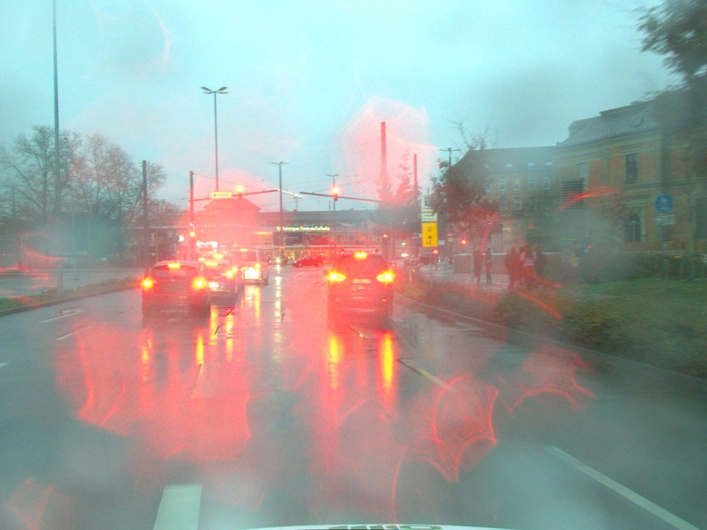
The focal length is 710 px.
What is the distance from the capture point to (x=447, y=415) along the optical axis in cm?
2644

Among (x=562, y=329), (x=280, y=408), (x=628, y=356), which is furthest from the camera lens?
(x=562, y=329)

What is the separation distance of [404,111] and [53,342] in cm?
1662

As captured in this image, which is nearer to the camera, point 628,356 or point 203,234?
point 628,356

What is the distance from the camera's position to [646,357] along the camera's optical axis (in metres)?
10.5

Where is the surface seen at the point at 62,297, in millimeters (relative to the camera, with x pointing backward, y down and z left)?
(-26622, 1139, 10888)

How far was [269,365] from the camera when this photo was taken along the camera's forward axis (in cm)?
1055

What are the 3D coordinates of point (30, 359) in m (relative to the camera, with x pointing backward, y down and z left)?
(-11.14, 1.40, 5.06)

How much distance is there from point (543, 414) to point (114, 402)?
4.55 meters

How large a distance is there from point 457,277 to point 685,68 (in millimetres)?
18311

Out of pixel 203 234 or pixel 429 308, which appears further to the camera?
pixel 203 234

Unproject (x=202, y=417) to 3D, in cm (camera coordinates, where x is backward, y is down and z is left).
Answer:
(-701, 143, 149)

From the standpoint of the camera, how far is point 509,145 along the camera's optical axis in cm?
2619

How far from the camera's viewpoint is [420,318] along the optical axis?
26936 millimetres

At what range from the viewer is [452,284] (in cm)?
2404

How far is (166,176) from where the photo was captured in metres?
49.9

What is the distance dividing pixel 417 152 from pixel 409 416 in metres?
9.42

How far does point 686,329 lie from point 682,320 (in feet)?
0.52

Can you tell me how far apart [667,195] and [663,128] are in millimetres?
13304

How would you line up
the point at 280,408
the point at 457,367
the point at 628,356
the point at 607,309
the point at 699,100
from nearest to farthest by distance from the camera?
the point at 280,408 < the point at 699,100 < the point at 628,356 < the point at 607,309 < the point at 457,367

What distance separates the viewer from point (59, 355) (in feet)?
38.0

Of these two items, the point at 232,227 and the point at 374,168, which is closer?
the point at 374,168

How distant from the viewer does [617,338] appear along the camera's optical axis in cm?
1107
